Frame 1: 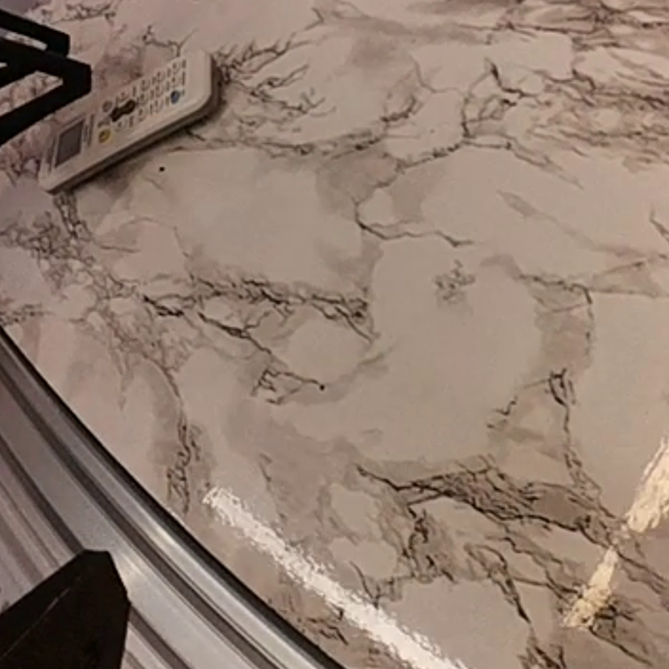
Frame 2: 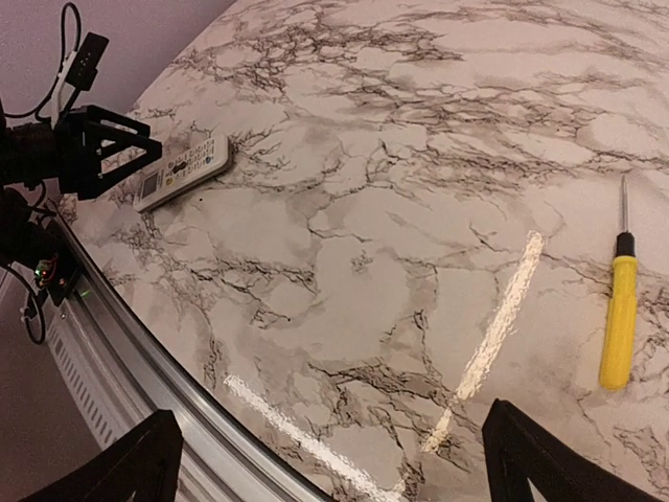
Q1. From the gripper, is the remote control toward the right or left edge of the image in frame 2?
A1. Left.

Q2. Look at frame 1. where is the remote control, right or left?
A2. Left.

